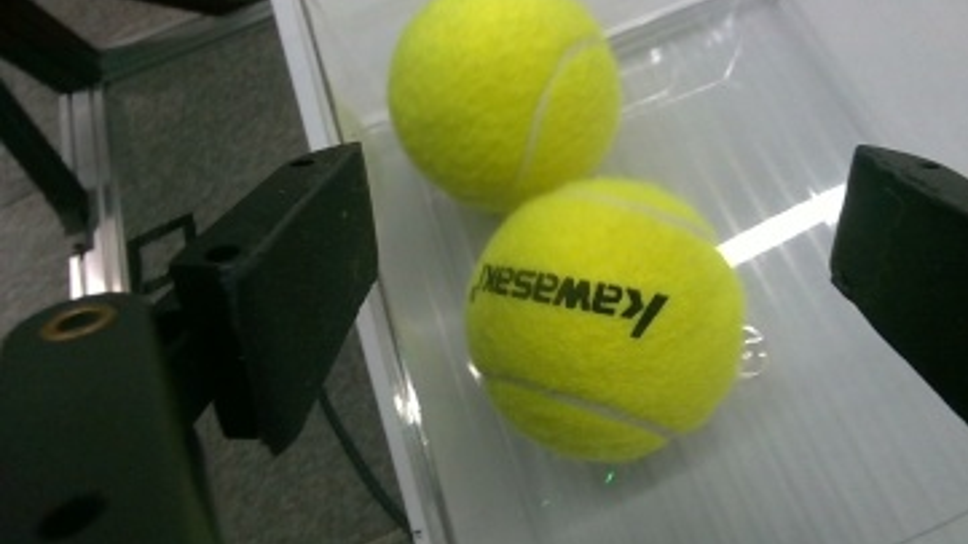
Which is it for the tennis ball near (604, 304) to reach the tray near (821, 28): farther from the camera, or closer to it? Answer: farther
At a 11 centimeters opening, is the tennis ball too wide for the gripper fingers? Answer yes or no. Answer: no
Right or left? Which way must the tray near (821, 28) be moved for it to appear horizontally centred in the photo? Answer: left
